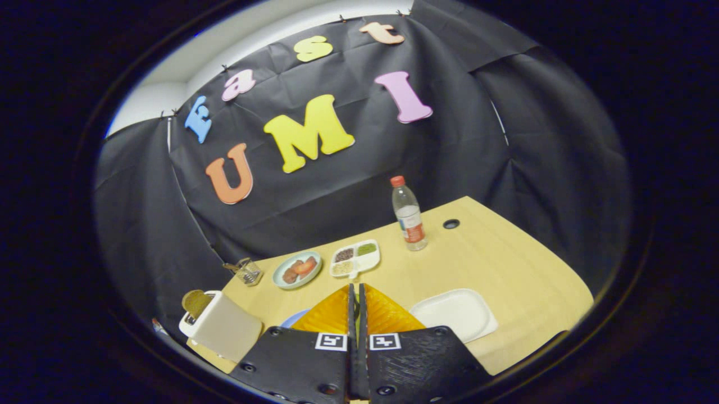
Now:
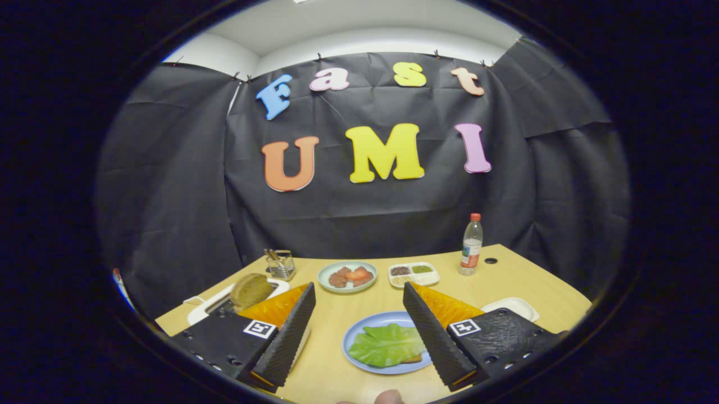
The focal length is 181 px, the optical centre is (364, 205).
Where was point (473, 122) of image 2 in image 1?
[396, 69]
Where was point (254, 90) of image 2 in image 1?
[182, 121]
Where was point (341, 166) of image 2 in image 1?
[272, 162]
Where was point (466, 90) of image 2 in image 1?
[381, 42]
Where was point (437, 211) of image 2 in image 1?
[382, 176]
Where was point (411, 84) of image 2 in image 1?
[316, 56]
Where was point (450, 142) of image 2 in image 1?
[374, 98]
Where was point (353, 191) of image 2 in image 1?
[291, 181]
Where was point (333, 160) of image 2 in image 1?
[263, 159]
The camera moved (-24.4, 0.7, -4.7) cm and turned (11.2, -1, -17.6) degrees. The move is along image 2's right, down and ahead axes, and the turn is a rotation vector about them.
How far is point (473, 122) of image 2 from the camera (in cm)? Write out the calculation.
Match in image 1: (396, 69)
Lens distortion: too large to triangulate
Depth ≈ 74.8 cm
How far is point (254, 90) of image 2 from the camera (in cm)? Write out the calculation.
Match in image 1: (182, 121)
Lens distortion: too large to triangulate
Depth ≈ 75.1 cm
